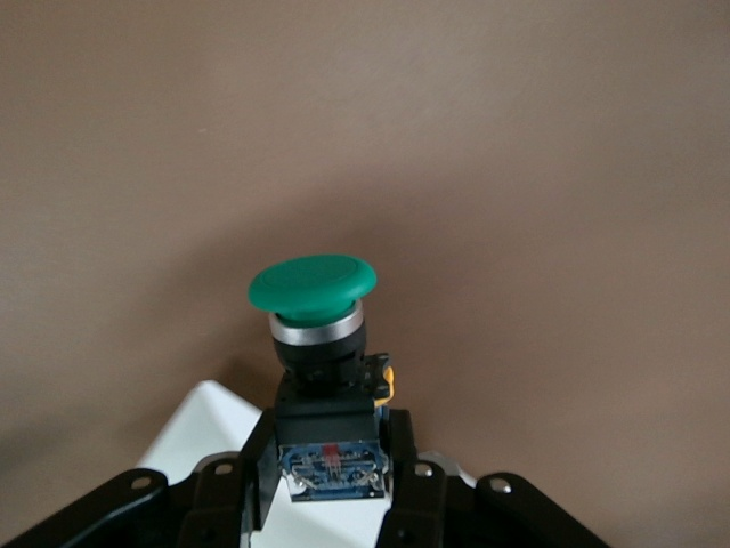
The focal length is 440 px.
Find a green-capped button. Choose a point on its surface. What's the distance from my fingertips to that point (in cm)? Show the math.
Where the fingertips would meet: pixel (338, 436), depth: about 16.4 cm
Green-capped button: pixel (313, 290), depth: about 12.9 cm
Forward = object depth - fingertip depth = 12.9 - 16.4 = -3.5 cm
Right of the fingertips: about -0.5 cm
Down from the fingertips: about -5.5 cm
Straight-line distance = sqrt(forward^2 + right^2 + down^2) = sqrt((-3.5)^2 + (-0.5)^2 + (-5.5)^2) = 6.5 cm
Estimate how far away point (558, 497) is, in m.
0.421
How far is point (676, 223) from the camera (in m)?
0.346
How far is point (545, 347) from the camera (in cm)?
37.7
